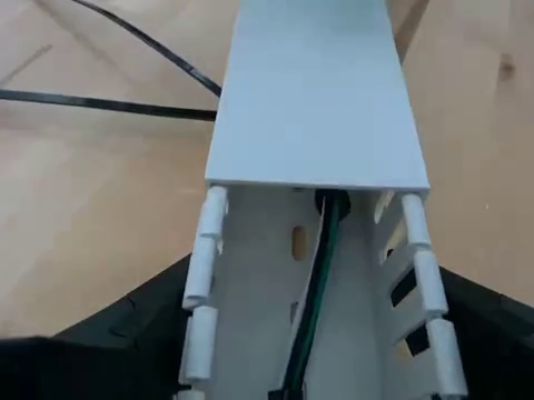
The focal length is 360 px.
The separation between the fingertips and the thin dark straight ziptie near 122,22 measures 190mm.
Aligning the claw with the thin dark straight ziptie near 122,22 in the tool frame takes 98mm left and 84mm up.
